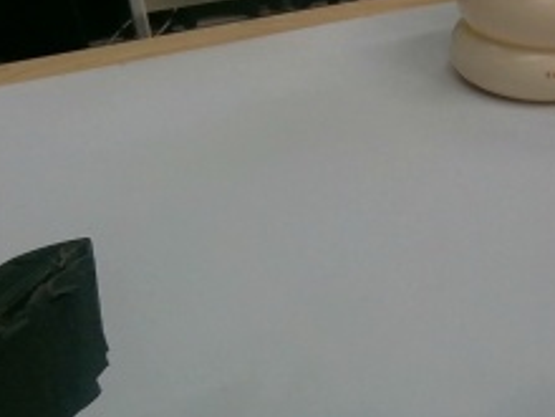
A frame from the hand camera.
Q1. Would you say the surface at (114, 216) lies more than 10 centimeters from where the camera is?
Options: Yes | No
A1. Yes

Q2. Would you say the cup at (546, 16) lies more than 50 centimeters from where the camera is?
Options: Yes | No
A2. No

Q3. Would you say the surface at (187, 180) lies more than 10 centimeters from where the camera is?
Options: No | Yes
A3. Yes

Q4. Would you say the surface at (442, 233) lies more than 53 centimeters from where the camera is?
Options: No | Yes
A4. No

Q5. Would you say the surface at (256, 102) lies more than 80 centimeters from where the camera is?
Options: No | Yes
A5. No

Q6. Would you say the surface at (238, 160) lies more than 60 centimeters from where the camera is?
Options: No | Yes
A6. No

